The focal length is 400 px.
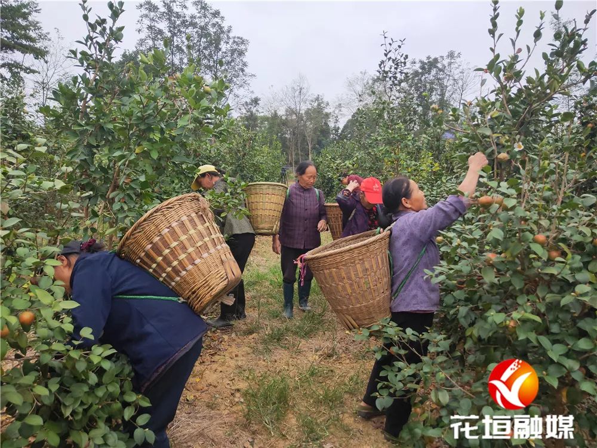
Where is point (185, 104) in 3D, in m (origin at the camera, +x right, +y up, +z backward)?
(-0.66, 0.69, -2.34)

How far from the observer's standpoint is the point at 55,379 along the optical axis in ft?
4.53

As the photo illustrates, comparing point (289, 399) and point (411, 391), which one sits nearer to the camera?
point (411, 391)

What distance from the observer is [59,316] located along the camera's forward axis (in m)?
1.59

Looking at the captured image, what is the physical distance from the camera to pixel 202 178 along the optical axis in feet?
10.9

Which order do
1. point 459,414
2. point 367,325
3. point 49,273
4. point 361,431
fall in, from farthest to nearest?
point 361,431
point 367,325
point 459,414
point 49,273

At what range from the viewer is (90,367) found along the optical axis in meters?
1.46

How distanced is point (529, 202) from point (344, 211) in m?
2.30

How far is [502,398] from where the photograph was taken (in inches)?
57.9

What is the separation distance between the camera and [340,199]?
12.3 ft

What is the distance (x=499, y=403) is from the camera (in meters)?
1.49

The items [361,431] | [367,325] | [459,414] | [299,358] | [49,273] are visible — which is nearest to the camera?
[49,273]

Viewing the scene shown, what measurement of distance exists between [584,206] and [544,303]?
0.41 meters

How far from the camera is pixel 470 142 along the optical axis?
2.15 meters

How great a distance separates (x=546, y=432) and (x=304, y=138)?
35328 millimetres

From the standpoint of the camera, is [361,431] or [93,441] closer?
[93,441]

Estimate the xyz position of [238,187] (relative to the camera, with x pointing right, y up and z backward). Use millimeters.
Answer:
(-465, 284, -3111)

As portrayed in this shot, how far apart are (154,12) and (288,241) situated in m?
29.6

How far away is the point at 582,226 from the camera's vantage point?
1.37 meters

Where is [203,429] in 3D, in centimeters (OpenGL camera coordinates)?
(-59, -127, -248)

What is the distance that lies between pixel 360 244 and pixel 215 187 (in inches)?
89.8

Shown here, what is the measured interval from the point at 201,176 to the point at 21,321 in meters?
2.20

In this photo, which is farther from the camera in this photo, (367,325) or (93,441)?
(367,325)
